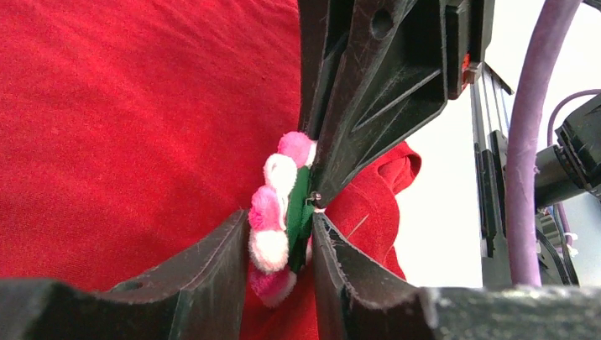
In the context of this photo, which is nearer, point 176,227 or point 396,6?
point 396,6

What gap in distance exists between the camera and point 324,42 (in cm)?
14.5

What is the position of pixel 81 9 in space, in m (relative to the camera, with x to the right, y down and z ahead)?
(-0.120, -0.088, 0.195)

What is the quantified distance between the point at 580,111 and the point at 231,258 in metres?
0.43

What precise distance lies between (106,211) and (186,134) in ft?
0.20

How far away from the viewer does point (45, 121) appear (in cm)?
15.4

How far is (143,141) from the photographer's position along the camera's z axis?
178 millimetres

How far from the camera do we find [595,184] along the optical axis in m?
0.38

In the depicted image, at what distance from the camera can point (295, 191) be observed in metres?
0.14

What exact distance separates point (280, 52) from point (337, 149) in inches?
6.65

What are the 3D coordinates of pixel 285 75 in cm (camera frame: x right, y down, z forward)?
(-1.1, -7.3, 28.0)

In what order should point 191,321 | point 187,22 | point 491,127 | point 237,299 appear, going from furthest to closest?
point 491,127 → point 187,22 → point 237,299 → point 191,321

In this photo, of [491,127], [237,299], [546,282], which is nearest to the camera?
[237,299]

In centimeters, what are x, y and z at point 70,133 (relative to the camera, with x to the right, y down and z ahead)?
(-10.2, -1.6, 15.8)

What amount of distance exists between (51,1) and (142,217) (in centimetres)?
12.8

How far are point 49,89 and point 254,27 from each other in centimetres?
16.7

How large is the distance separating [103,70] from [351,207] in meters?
0.15

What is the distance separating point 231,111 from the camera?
0.23m

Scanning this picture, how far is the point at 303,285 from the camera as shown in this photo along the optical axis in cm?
17.0

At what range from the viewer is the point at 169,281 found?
0.247ft

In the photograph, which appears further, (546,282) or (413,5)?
(546,282)

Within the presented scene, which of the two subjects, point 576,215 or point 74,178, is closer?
point 74,178

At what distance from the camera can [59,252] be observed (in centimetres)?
13.3
